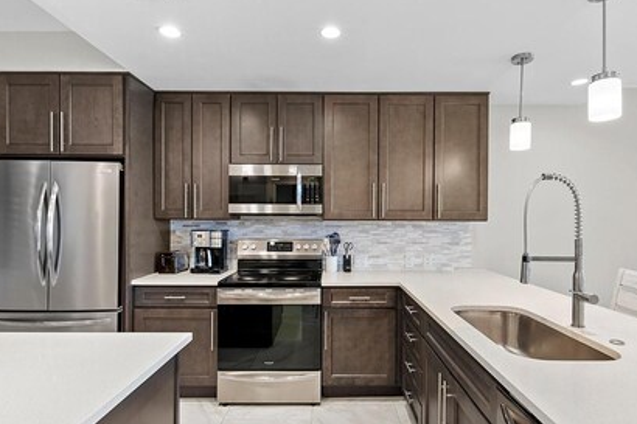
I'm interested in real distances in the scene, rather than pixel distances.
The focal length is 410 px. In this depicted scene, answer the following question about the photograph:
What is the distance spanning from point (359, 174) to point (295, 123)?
0.67 m

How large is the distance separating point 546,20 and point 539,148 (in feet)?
6.29

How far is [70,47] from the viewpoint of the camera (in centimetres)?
302

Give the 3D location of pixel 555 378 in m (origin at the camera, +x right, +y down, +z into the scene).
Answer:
(0.68, 0.48, 1.16)

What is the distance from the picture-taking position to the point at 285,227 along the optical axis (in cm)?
367

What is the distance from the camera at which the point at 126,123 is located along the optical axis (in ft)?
9.92

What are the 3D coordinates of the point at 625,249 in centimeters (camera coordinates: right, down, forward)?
(285, 34, 370)

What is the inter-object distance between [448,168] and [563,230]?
137 cm

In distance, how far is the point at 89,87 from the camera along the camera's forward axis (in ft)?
9.93

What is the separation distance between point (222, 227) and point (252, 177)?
1.96 feet

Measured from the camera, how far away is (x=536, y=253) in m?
3.76

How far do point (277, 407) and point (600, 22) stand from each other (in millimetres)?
3134

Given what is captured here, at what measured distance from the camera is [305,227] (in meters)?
3.68

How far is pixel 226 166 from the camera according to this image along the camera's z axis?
134 inches

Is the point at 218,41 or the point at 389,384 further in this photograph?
the point at 389,384

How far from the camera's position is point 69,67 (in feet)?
9.90

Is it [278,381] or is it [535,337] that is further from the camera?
[278,381]

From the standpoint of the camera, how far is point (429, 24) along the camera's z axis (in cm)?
219

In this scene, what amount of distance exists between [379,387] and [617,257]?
2.55 meters

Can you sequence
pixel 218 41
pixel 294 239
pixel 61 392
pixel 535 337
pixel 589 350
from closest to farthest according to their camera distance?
1. pixel 61 392
2. pixel 589 350
3. pixel 535 337
4. pixel 218 41
5. pixel 294 239

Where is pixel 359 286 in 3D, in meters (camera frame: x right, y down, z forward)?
(0.32, 0.55, 3.08)

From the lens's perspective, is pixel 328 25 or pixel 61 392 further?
pixel 328 25

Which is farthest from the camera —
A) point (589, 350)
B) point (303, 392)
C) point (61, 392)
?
point (303, 392)
